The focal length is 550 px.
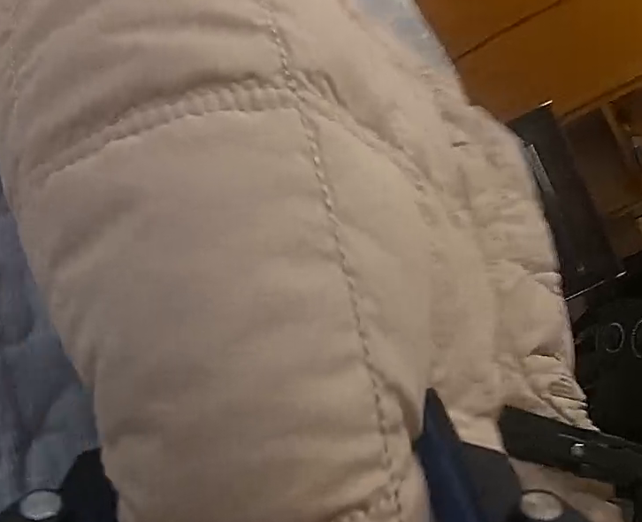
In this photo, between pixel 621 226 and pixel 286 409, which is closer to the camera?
pixel 286 409

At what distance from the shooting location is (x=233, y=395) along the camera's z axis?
7.4 centimetres

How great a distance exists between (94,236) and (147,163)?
0.014 meters

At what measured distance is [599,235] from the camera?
3.906 feet

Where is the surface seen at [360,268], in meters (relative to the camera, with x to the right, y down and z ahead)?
(0.006, 0.001, 0.089)

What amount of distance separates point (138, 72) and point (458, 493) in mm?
87

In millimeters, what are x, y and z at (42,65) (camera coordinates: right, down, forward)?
(-49, -35, 83)

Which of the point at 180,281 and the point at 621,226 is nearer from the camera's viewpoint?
the point at 180,281

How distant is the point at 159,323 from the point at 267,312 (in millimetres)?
16

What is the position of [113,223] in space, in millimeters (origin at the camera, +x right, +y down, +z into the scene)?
(-31, -6, 77)

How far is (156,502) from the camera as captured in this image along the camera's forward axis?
72 millimetres

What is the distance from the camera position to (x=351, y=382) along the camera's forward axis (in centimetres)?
8.2

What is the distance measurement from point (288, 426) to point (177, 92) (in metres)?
0.054

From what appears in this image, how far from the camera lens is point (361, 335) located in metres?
0.085

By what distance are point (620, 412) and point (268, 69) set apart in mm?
204

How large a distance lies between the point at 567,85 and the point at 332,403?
5.892ft

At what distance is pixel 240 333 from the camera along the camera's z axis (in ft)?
0.250

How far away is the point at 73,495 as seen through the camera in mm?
76

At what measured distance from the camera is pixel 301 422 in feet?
0.249

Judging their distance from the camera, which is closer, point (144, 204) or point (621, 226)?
point (144, 204)

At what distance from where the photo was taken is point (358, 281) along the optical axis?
88mm
